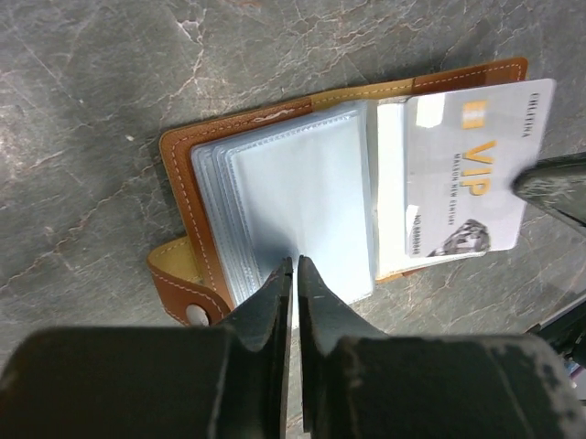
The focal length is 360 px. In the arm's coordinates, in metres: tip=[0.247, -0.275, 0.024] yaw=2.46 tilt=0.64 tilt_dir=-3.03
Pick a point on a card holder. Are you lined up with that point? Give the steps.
Card holder: at (184, 265)
Going straight down, the gripper lands at: (277, 251)
Error right in the picture: about -0.040 m
Error up in the picture: about 0.007 m, after correcting for the viewing angle (in raw pixels, the point is below the landing spot)
Picture right, in the arm's axes = (cos(yaw), sin(yaw)) = (cos(2.46), sin(2.46)) = (-0.777, 0.630)
Picture up, in the arm's axes = (-sin(yaw), cos(yaw)) = (-0.630, -0.777)
Move = error right * picture right + error up * picture up = -0.040 * (-0.777, 0.630) + 0.007 * (-0.630, -0.777) = (0.027, -0.031) m
New position = tip + move = (0.247, -0.275) + (0.027, -0.031) = (0.274, -0.306) m
Distance to move = sqrt(0.027^2 + (-0.031)^2) = 0.041 m
Lined up (within 0.02 m)? 0.041 >= 0.02, so no
